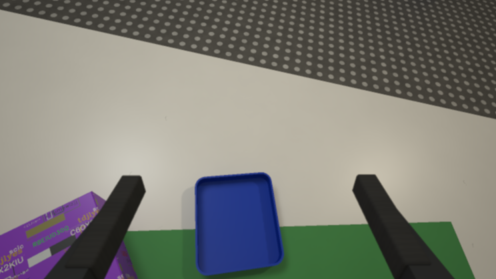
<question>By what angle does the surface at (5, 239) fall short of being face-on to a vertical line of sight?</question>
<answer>0 deg</answer>
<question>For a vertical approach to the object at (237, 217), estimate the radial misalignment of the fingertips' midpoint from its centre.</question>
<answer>0.9 cm</answer>
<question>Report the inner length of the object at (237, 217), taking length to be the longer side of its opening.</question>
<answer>8.1 cm</answer>
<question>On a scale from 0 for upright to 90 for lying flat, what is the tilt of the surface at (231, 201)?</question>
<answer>90 deg</answer>
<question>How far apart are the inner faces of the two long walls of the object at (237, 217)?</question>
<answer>7.2 cm</answer>
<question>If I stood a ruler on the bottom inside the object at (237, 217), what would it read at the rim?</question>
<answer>1.2 cm</answer>
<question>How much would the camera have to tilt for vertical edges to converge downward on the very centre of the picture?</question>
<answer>29 deg</answer>
